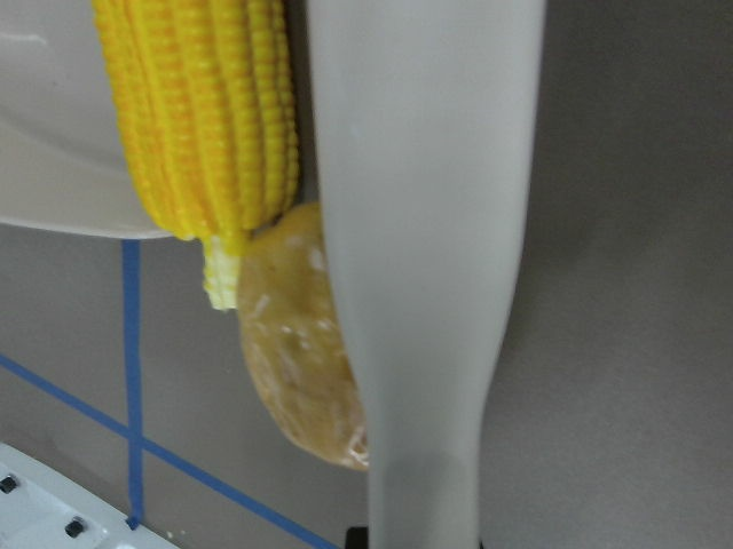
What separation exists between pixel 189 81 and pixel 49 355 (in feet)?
0.74

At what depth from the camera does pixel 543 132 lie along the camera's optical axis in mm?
146

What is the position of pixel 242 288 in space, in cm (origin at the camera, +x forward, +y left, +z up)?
(16.1, 3.8, -0.5)

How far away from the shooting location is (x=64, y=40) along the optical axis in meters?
0.20

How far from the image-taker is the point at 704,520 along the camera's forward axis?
0.579 feet

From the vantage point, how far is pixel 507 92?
10.7cm

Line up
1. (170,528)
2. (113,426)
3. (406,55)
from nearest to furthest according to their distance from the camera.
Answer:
(406,55) < (113,426) < (170,528)

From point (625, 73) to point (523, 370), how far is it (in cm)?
9.7

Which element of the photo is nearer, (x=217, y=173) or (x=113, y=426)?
(x=217, y=173)

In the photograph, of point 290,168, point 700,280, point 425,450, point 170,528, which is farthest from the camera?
point 170,528

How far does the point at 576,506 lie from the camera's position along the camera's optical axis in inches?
7.68

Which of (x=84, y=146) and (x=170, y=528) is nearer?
(x=84, y=146)

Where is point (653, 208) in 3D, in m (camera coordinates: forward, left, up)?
(0.143, -0.077, 0.017)

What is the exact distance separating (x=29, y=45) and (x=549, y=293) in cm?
21.4

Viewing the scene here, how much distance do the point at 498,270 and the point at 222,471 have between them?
21.9 centimetres

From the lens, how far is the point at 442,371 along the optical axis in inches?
4.74

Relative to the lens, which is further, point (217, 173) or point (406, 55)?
point (217, 173)

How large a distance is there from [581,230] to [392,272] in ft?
0.23

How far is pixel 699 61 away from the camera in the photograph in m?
0.13

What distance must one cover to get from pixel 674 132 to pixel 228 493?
0.26 m

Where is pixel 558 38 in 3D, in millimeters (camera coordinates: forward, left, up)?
(136, -49, 61)

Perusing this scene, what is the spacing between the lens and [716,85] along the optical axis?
0.416 ft

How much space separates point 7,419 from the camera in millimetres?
354
